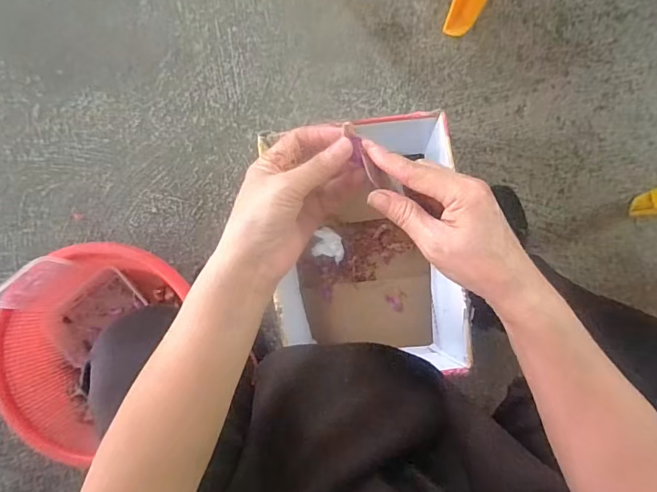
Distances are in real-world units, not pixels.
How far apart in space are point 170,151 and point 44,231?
0.268 meters

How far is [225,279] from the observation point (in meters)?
0.314

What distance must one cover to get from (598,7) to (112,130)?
3.007ft

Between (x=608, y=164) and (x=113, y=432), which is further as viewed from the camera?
(x=608, y=164)

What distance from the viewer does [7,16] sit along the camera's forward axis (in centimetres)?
82.3

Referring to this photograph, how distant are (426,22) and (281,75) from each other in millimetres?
285

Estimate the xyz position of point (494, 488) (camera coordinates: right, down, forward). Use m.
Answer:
(0.152, 0.222, 0.406)

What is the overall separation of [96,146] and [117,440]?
66.1cm

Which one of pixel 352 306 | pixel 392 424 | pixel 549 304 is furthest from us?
pixel 352 306

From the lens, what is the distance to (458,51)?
2.692ft

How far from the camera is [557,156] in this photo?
812 millimetres

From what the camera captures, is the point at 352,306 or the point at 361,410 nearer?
the point at 361,410

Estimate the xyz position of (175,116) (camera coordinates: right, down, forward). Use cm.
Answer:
(-28.2, -23.8, 82.2)

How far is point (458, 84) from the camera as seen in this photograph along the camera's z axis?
2.680 ft

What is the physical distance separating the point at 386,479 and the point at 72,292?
23.51 inches

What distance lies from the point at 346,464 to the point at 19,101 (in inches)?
33.29

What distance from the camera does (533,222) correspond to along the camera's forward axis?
82.0 centimetres

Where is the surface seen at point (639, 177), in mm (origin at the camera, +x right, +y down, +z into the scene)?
(563, -124, 807)

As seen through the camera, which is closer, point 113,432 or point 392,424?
point 113,432

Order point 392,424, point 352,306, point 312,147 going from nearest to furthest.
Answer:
point 312,147
point 392,424
point 352,306

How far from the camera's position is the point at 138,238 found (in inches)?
32.12

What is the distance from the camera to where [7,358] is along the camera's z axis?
699 mm

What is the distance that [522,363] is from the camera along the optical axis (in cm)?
33.2
